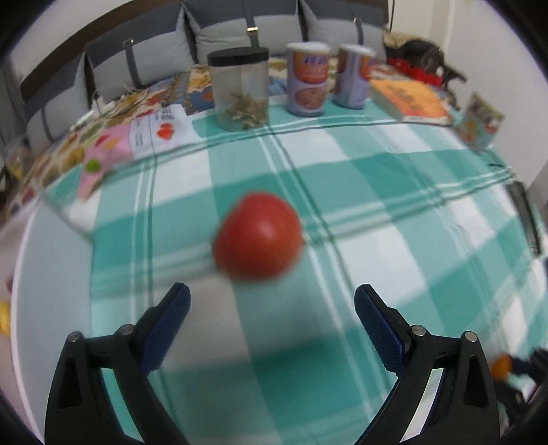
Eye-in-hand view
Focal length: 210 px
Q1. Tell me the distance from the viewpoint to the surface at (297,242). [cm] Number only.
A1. 14.3

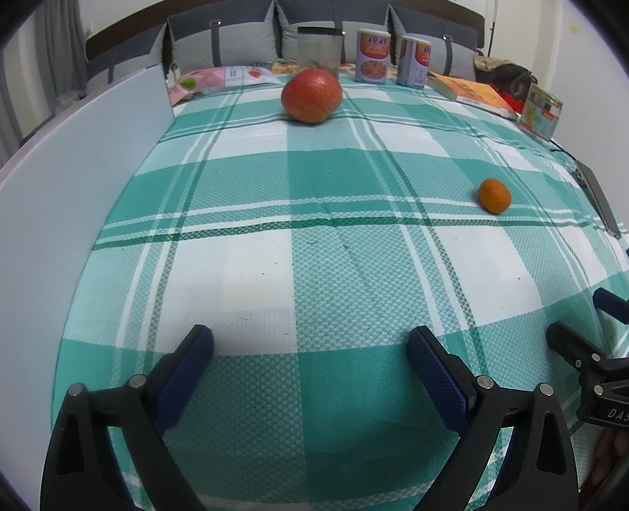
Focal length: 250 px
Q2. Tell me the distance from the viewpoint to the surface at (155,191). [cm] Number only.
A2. 18.5

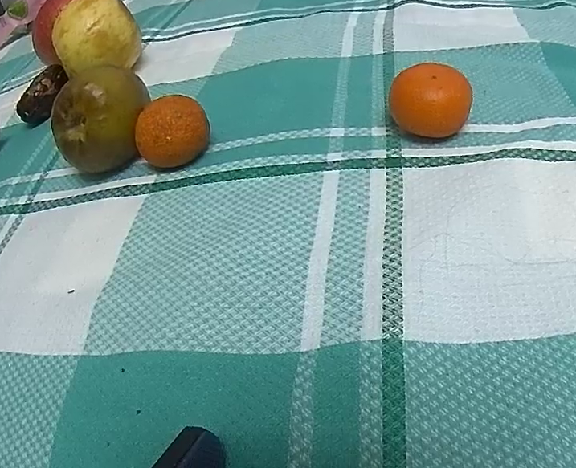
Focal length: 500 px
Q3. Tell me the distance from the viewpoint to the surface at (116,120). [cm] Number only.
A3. 20.1

